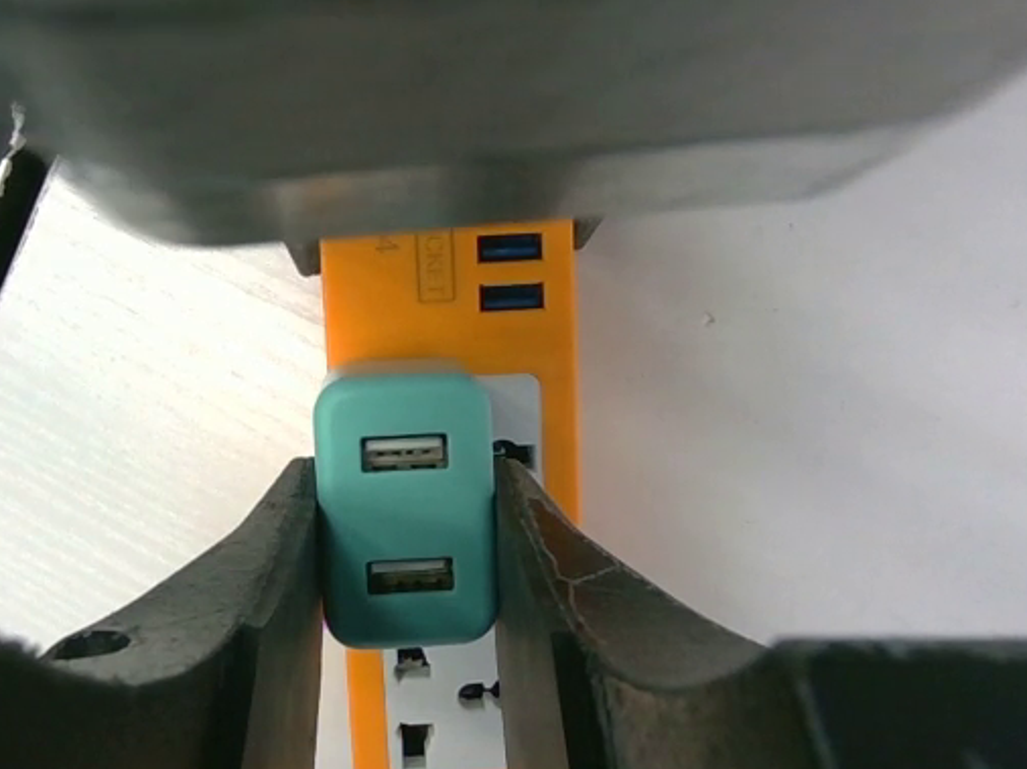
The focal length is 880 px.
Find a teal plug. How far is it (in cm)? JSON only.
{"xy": [402, 414], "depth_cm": 12.7}
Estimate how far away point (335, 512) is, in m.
0.126
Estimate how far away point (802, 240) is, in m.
0.195
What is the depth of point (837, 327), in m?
0.197
